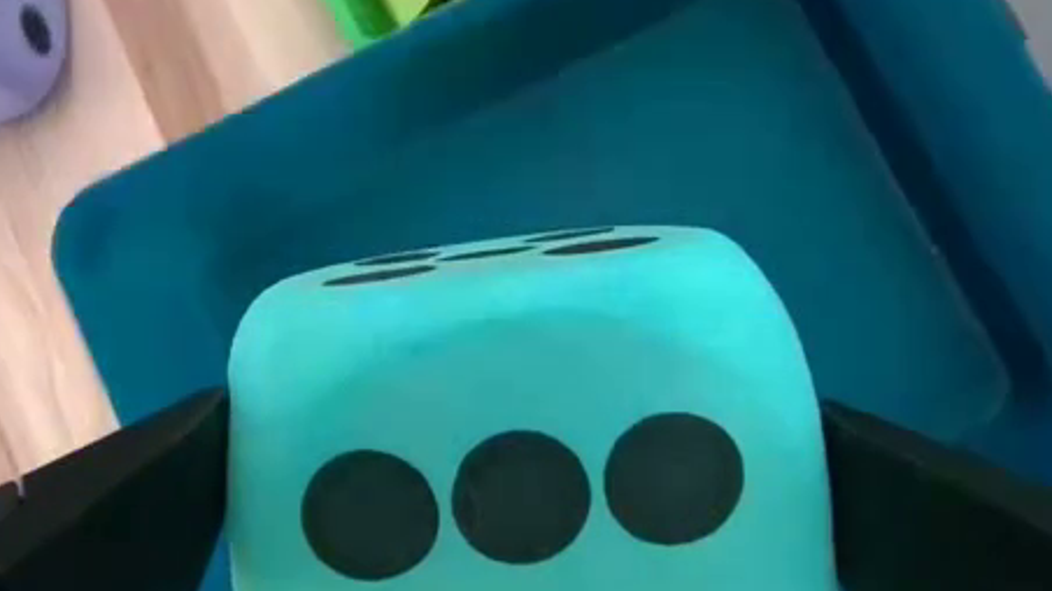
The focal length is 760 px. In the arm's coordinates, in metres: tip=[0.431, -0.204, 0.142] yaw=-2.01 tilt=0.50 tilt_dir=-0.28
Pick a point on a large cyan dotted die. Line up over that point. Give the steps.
Large cyan dotted die: pixel (531, 485)
Going straight down, the gripper lands at: (519, 423)
Gap right in the picture ≈ 0.002 m
Gap up in the picture ≈ -0.006 m
Picture right, in the arm's axes = (cos(yaw), sin(yaw)) = (cos(-2.01), sin(-2.01)) = (-0.425, -0.905)
Picture up, in the arm's axes = (-sin(yaw), cos(yaw)) = (0.905, -0.425)
Move = gap right * picture right + gap up * picture up = 0.002 * (-0.425, -0.905) + (-0.006) * (0.905, -0.425) = (-0.006, 0.001) m
New position = tip + move = (0.431, -0.204) + (-0.006, 0.001) = (0.425, -0.203) m
Length of the move = sqrt((-0.006)^2 + 0.001^2) = 0.006 m
Lined up before moving (within 0.02 m)? 0.006 < 0.02, so yes
